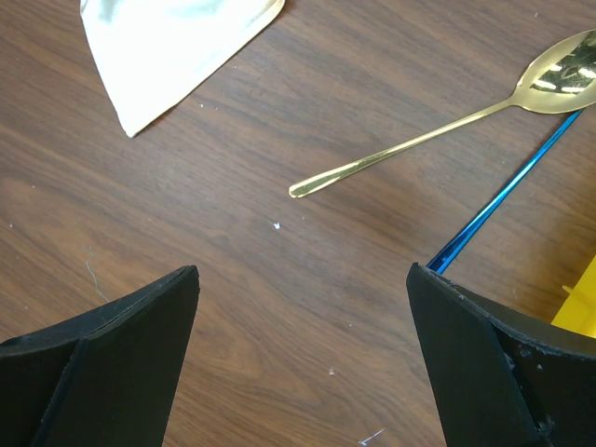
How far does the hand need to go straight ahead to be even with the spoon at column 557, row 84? 11.3 cm.
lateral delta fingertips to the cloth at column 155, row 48 Left by 11.0 cm.
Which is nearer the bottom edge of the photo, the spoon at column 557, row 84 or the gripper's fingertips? The gripper's fingertips.
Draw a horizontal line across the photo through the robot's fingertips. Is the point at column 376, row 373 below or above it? Below.
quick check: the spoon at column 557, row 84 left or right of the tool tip Right.
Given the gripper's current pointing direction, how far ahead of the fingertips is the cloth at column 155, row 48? 19.4 cm.
